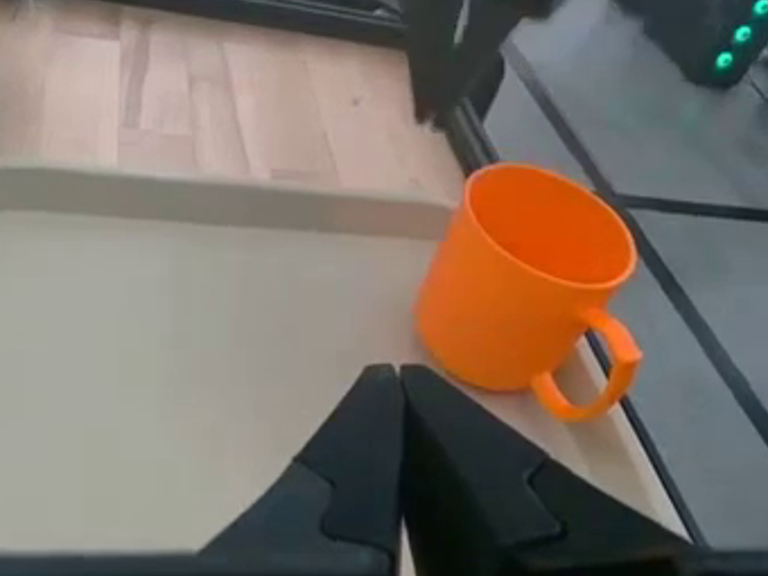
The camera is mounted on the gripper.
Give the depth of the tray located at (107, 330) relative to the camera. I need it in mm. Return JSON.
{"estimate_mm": 344}
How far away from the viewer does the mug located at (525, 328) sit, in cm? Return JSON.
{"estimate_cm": 33.8}
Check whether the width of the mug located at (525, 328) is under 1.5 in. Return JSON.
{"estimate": false}
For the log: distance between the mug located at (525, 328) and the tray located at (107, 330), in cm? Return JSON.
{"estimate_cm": 19.3}
